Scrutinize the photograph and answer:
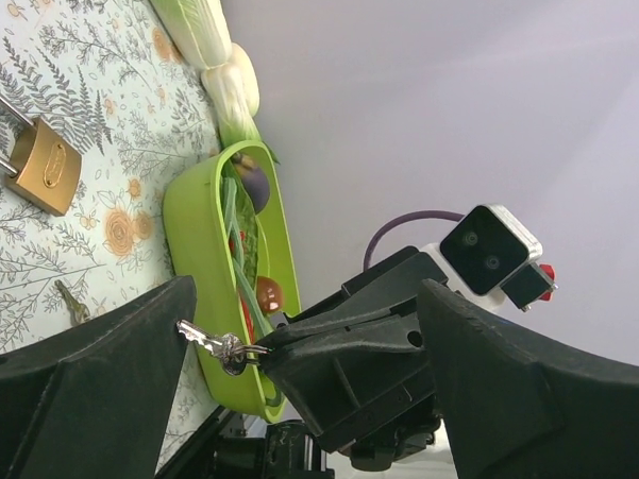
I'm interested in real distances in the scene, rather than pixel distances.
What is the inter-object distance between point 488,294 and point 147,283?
32.6cm

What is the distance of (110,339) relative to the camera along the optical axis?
0.089 meters

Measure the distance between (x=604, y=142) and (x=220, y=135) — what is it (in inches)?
24.77

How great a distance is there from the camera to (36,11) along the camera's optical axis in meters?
0.313

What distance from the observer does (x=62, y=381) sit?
0.070 meters

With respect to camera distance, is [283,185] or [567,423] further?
[283,185]

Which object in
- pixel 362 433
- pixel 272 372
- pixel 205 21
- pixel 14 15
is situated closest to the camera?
pixel 272 372

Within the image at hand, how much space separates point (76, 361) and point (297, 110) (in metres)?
0.749

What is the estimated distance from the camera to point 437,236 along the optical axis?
746 mm

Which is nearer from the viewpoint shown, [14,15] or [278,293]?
[14,15]

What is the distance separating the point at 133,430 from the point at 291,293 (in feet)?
2.066

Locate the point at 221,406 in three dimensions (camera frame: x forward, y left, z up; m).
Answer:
(0.562, 0.133, -0.227)

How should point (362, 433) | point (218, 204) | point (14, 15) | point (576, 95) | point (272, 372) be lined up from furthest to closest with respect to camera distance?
1. point (576, 95)
2. point (218, 204)
3. point (14, 15)
4. point (362, 433)
5. point (272, 372)

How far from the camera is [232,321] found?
45.6cm

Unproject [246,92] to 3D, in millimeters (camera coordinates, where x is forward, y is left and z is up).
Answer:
(697, 124, 247)

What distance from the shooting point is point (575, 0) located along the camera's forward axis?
689 mm

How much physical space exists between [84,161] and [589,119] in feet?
2.448

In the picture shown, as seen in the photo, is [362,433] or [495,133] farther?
[495,133]

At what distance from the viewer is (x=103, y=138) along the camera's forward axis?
14.84 inches

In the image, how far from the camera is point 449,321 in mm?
116

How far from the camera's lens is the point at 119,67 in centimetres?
41.4

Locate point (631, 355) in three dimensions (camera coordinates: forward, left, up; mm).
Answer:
(707, -523, -195)

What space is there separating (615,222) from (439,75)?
38.3 centimetres
